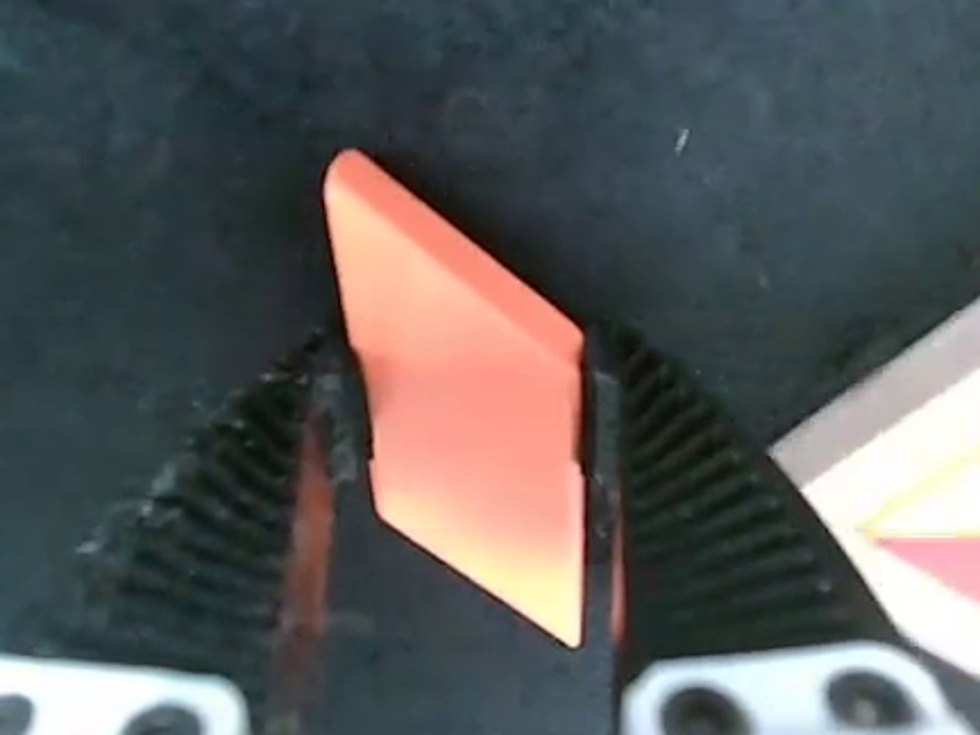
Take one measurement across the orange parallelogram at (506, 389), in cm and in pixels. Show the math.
True size ≈ 2.5 cm
Edges: (370, 413), (582, 377)
Apparent size = √((582 - 370)² + (413 - 377)²) = 215 px
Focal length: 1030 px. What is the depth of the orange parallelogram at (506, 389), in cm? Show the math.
Distance from the camera = focal length · true size / apparent size = 1030 · 2.5 / 215 = 12.0 cm
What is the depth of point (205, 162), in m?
0.11
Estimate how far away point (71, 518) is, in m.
0.14
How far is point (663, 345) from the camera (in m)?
0.12
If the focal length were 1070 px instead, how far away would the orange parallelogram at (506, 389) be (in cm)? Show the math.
Distance from the camera = focal length · true size / apparent size = 1070 · 2.5 / 215 = 12.4 cm
